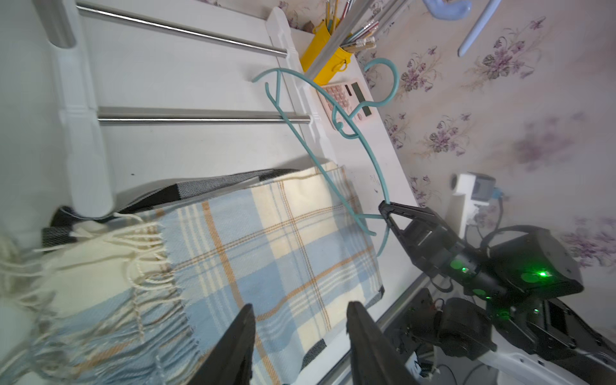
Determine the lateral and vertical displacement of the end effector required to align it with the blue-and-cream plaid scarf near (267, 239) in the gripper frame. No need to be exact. left 6 cm, down 13 cm
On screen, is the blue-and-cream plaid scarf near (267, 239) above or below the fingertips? above
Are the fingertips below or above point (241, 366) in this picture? above
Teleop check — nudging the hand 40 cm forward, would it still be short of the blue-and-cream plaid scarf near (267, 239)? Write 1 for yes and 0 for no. 0
